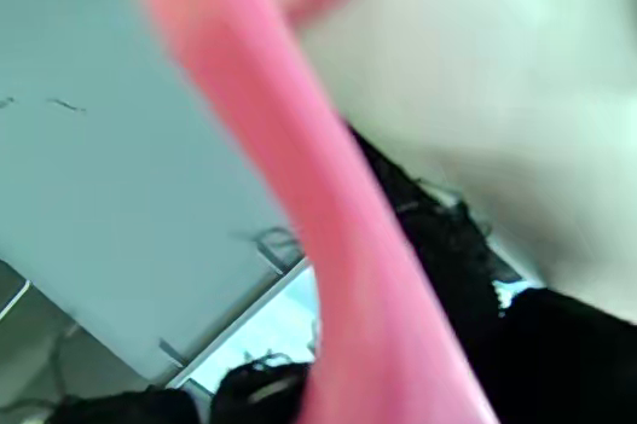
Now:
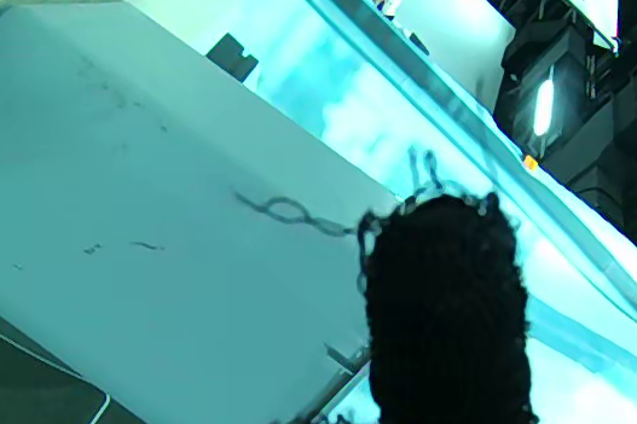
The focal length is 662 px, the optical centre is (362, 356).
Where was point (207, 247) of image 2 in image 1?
[135, 116]
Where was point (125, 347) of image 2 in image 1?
[38, 221]
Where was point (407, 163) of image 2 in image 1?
hidden
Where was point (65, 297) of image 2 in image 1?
out of view
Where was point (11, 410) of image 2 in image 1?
out of view
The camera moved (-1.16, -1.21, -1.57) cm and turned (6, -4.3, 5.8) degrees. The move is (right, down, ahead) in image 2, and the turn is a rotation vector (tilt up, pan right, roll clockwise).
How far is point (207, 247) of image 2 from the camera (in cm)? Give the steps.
In image 1: (135, 116)
Lens distortion: small
With the camera's turn undone = (135, 116) rotated by (-6, 4.3, -5.8) degrees = (177, 216)
Disparity in y = 216 - 247 = -31 px
Pixels from centre = 216 - 356 = -140 px
Depth = (focal length * move down - pixels from centre * move ahead) / disparity = (662 * (-1.21) - (-140) * (-1.57)) / (-31) = (-801.02 - 219.8) / (-31) = -1020.82 / (-31) = 32.9 cm
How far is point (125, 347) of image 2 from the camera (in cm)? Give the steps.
In image 1: (38, 221)
Lens distortion: small
With the camera's turn undone = (38, 221) rotated by (-6, 4.3, -5.8) degrees = (93, 324)
Disparity in x = 93 - 125 = -32 px
Pixels from centre = 93 - 362 = -269 px
Depth = (focal length * move right - pixels from centre * move ahead) / disparity = (662 * (-1.16) - (-269) * (-1.57)) / (-32) = (-767.92 - 422.33) / (-32) = -1190.25 / (-32) = 37.2 cm
